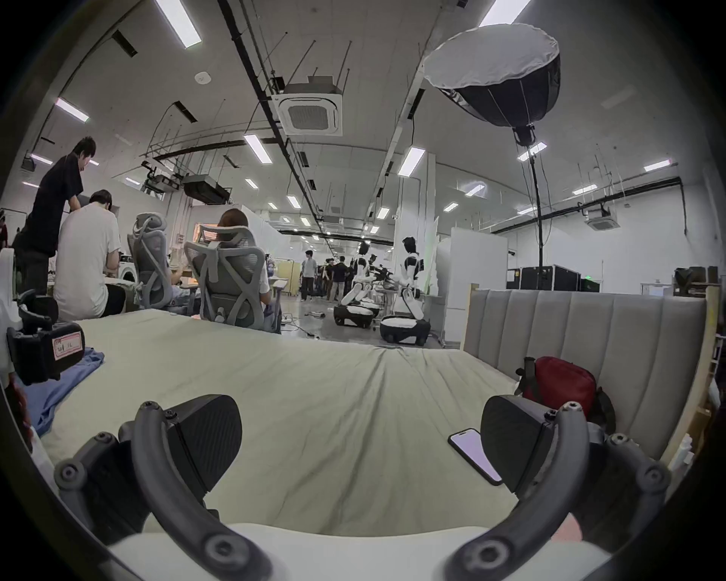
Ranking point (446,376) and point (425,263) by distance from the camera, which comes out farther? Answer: It would be point (425,263).
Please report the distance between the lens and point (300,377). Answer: 2.0 feet, roughly.
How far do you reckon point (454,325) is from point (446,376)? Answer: About 8.3 feet.
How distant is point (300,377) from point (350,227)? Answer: I'd say 26.4 feet.
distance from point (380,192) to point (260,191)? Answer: Roughly 14.6 feet.
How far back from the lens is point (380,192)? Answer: Roughly 22.4 feet.
